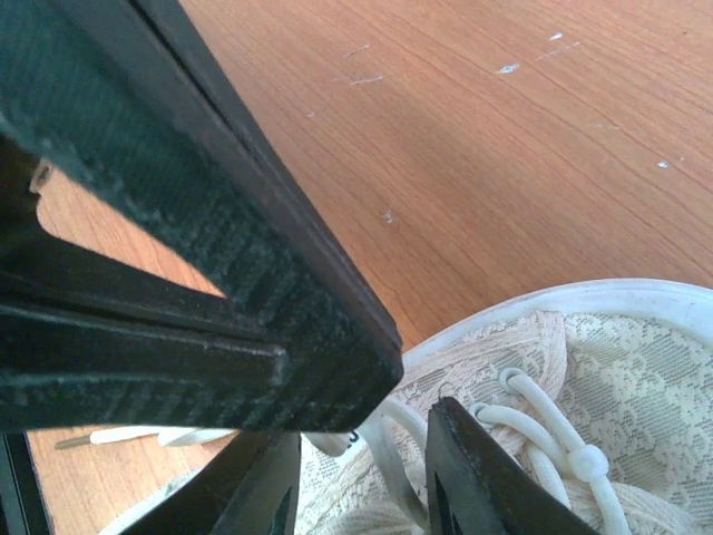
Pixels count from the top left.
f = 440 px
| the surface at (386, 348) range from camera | 5.7 cm |
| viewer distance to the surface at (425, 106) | 25.6 cm |
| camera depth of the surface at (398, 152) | 24.4 cm |
